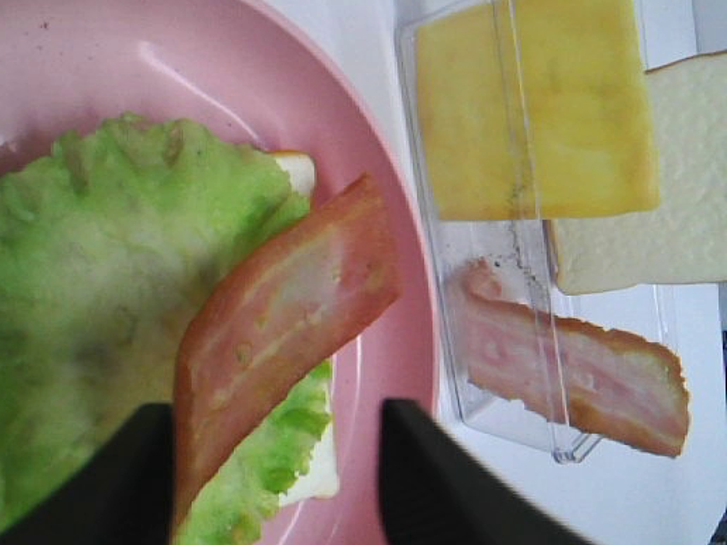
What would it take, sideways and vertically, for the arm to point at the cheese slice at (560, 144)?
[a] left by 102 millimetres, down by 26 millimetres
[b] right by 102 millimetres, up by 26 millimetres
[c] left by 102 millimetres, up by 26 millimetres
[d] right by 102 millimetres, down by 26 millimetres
b
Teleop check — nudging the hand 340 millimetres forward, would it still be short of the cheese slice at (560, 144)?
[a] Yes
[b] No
b
